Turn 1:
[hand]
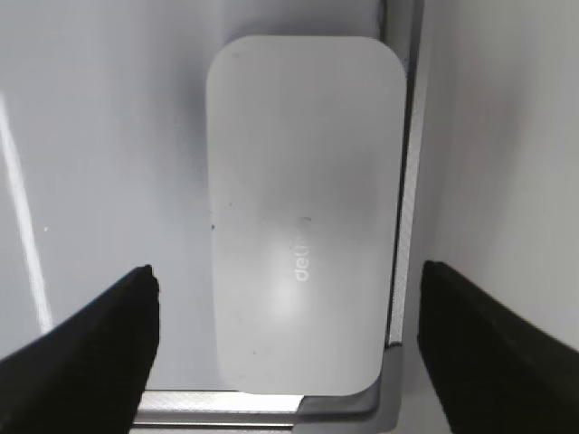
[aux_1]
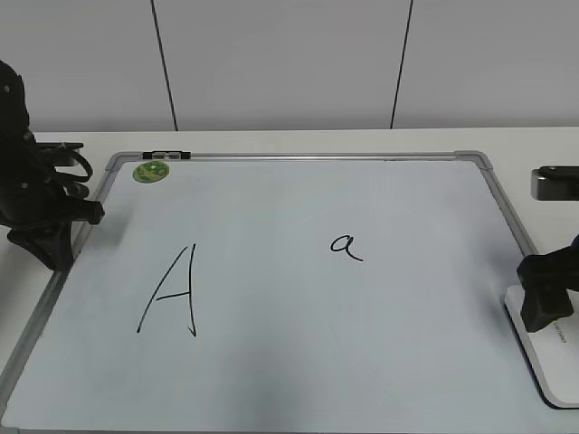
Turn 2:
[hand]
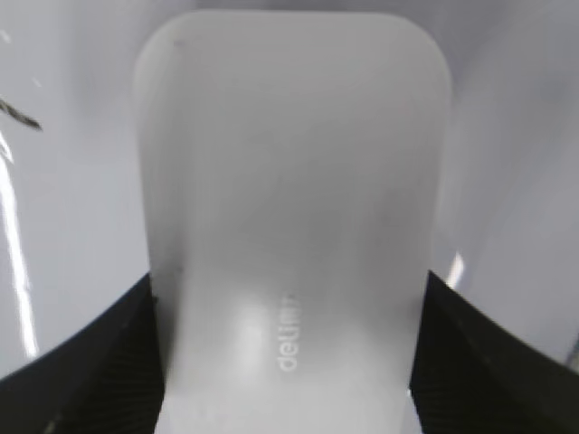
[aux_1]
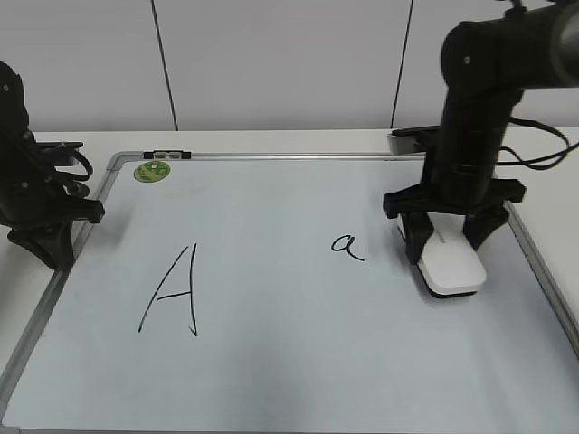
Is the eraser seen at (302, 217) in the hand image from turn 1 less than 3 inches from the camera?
nope
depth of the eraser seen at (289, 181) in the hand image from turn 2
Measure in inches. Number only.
3.7
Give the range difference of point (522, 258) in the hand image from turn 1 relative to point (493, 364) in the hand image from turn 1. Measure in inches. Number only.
4.6
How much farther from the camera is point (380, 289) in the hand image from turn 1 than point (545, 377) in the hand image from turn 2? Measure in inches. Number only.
3.8
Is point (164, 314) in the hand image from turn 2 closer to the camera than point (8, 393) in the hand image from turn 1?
nope
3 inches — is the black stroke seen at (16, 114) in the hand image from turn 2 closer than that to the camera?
nope
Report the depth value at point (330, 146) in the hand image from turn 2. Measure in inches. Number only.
3.7
